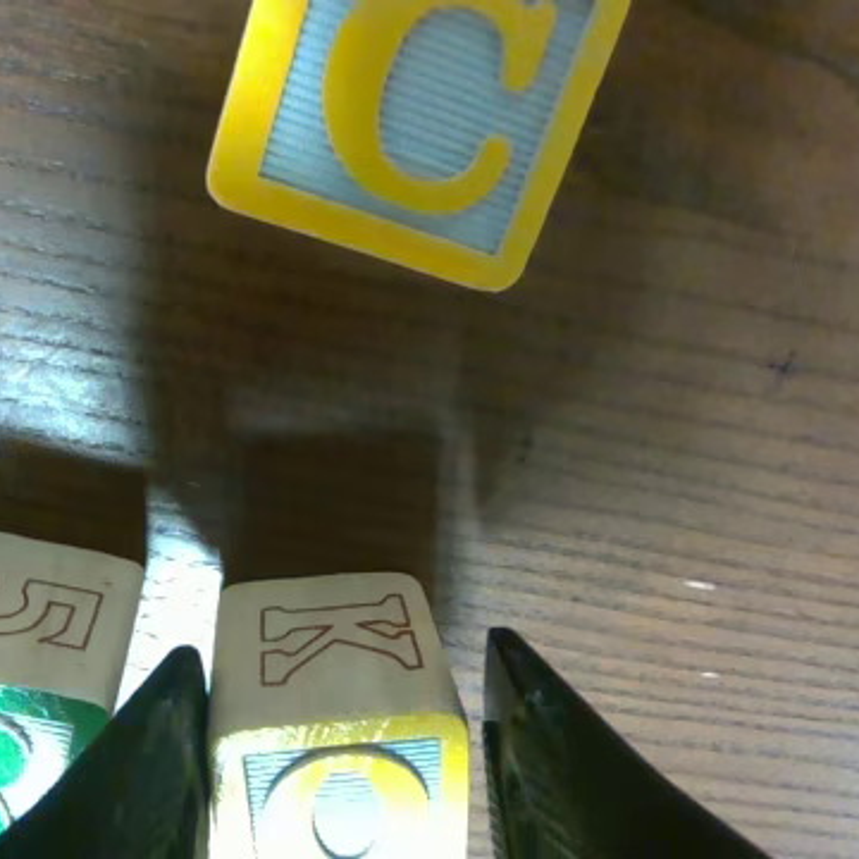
In 3D, how far are the fingertips from the yellow cube @ 406,108? Tell me briefly. -> 0.069 m.
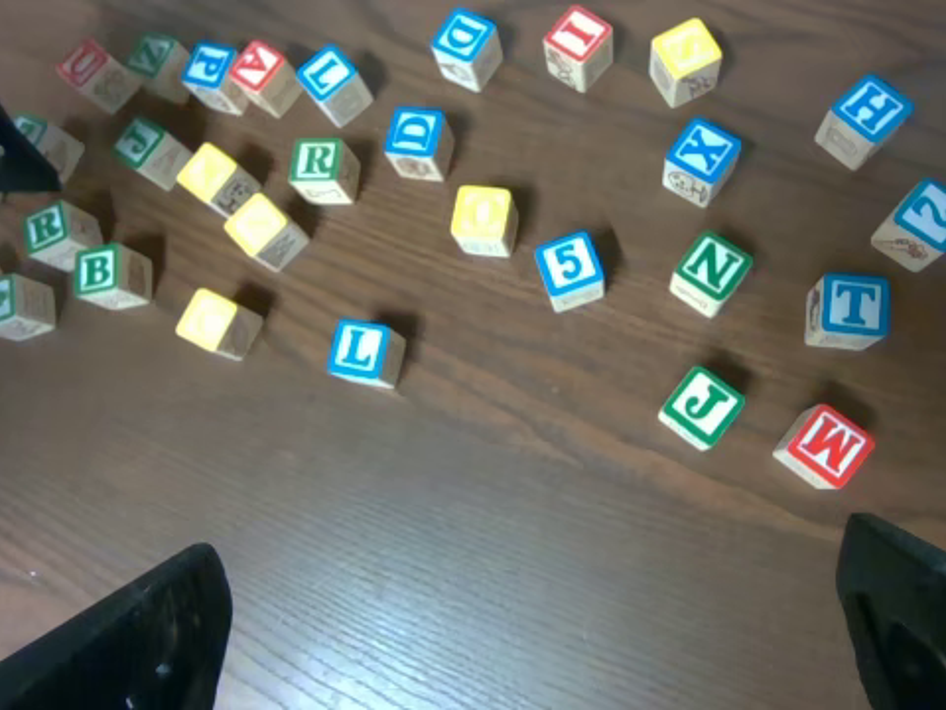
In 3D, how far are the fingertips from the yellow cube @ 483,223? Tell me briefly. -> 0.280 m.
